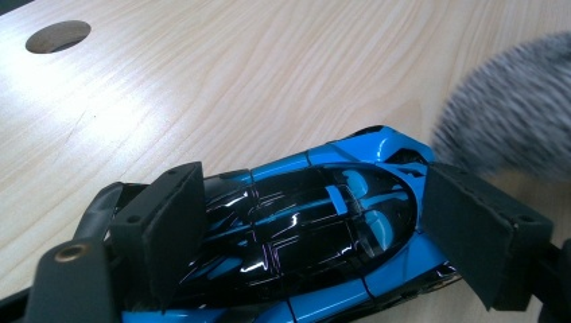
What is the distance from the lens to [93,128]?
174 mm

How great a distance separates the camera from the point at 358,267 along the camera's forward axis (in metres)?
0.093

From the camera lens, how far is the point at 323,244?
3.67 inches

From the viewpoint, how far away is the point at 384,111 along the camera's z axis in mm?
169

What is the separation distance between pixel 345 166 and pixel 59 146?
163 mm

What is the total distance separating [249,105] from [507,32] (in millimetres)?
193

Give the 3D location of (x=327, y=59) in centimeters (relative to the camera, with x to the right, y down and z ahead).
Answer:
(2.9, -7.0, 20.1)

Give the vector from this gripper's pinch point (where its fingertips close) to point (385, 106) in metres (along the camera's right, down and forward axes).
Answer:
(0.049, -0.040, 0.058)

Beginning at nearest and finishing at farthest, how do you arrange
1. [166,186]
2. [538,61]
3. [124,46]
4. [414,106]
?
[166,186] < [538,61] < [414,106] < [124,46]

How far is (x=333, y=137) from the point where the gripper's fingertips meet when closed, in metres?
0.053

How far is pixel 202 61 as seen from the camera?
208 mm

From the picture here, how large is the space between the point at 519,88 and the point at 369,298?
86 mm

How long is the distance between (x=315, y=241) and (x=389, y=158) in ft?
0.163

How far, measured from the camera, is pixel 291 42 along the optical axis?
0.707ft

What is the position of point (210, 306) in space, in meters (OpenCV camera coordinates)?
(-0.020, 0.039, 0.078)

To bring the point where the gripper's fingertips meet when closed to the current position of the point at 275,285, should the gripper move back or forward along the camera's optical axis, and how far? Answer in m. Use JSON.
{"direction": "back", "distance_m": 0.025}

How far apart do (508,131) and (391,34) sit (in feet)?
0.479

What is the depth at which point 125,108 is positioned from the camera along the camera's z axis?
0.600 ft

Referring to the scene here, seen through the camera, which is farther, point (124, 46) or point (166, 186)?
point (124, 46)

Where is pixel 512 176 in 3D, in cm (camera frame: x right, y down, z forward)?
(10.8, 0.7, 13.9)

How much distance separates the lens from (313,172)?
11.1cm

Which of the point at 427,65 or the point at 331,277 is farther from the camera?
the point at 427,65

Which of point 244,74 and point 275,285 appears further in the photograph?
point 244,74

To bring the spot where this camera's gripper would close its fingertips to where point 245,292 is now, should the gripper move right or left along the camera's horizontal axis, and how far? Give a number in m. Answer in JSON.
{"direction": "left", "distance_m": 0.022}

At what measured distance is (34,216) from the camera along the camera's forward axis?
0.141 m

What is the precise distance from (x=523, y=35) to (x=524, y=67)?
0.149m

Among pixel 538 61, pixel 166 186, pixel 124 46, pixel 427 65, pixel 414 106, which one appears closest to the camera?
pixel 166 186
